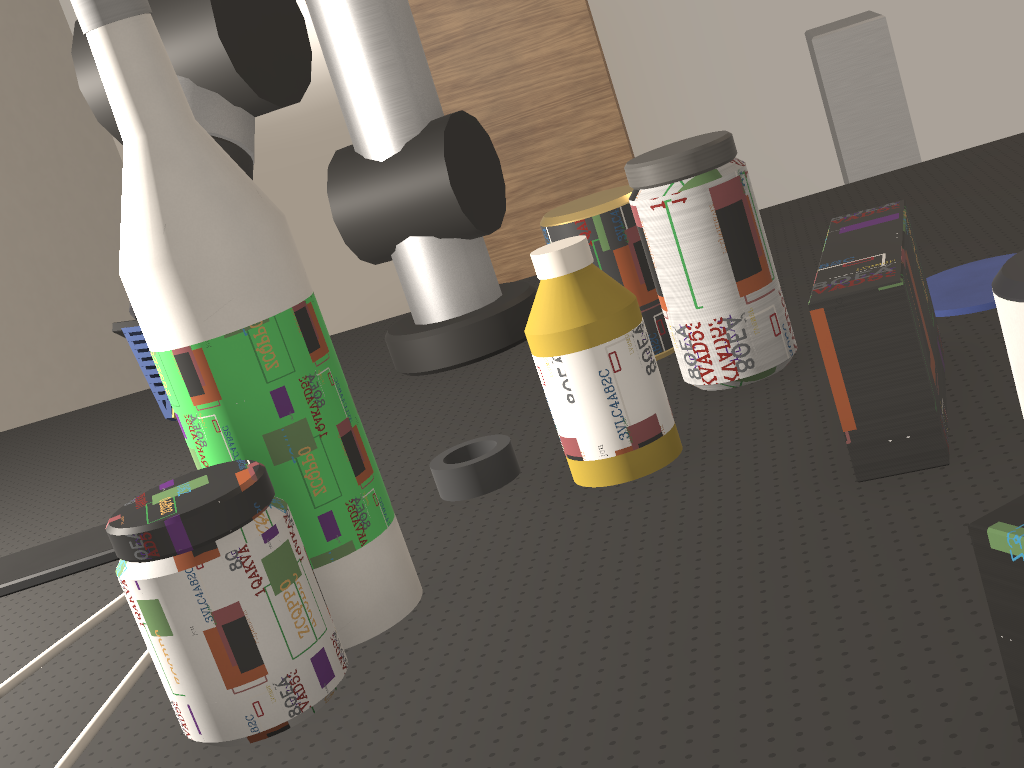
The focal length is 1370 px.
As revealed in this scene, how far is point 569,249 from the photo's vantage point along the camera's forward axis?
2.253ft

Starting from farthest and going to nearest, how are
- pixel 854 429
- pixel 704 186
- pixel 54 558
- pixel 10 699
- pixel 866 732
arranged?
pixel 54 558 → pixel 704 186 → pixel 10 699 → pixel 854 429 → pixel 866 732

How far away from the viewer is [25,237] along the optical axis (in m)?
5.006

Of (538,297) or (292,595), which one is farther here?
(538,297)

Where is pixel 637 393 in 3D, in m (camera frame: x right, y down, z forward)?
(0.063, 0.005, 0.693)

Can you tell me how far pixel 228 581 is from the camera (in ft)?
1.734

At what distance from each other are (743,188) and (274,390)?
319mm

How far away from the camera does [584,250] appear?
692 millimetres

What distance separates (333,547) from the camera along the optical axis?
1.972 ft

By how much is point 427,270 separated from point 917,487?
57.4cm

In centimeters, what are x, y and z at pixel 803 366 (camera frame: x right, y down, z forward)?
(16.8, -1.0, 79.2)

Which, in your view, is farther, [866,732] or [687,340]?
[687,340]

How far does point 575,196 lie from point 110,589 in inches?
54.50

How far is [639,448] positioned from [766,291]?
0.145 meters

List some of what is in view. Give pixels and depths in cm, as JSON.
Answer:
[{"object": "box", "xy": [881, 343], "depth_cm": 58.0}]

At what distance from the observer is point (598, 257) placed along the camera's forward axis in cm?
88.6

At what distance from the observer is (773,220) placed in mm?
1241

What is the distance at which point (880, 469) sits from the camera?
59.8cm
